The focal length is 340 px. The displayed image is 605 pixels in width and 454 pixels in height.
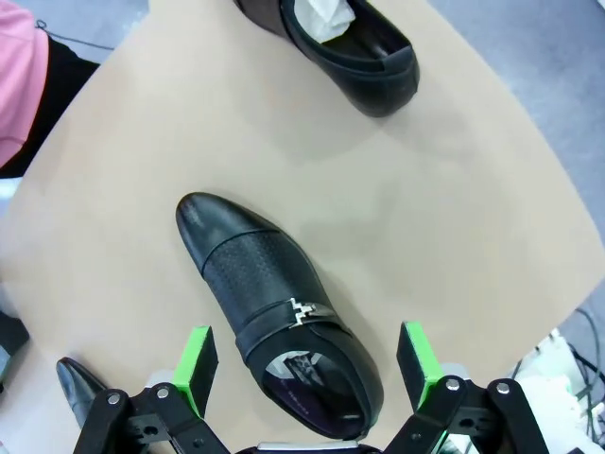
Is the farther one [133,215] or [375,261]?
[133,215]

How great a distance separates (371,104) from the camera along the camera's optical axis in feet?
0.89

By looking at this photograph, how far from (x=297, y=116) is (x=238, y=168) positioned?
0.08 m

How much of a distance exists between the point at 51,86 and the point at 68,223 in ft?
1.15

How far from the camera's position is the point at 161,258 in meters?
0.36

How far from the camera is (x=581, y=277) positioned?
28.6 cm

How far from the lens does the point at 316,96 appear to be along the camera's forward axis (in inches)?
12.46

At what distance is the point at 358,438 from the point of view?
25.2 centimetres

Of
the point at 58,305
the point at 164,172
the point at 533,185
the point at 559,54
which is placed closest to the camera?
the point at 533,185

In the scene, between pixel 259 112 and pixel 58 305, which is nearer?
pixel 259 112

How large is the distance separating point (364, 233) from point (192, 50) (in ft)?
0.90

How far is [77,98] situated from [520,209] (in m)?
0.54

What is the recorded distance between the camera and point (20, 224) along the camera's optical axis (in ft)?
1.30

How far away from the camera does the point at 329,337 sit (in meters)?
0.26

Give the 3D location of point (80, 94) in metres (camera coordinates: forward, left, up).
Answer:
(0.359, 0.293, 0.186)

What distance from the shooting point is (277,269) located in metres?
0.29

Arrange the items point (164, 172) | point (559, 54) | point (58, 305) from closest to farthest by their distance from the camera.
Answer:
point (164, 172)
point (58, 305)
point (559, 54)

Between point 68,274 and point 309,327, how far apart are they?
0.35m

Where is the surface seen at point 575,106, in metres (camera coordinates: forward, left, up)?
(1.005, -1.117, 0.523)

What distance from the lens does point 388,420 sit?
335 millimetres

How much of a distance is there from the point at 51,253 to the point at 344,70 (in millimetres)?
438

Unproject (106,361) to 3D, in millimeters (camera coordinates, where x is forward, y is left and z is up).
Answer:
(387, 265, -172)

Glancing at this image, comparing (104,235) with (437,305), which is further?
(104,235)
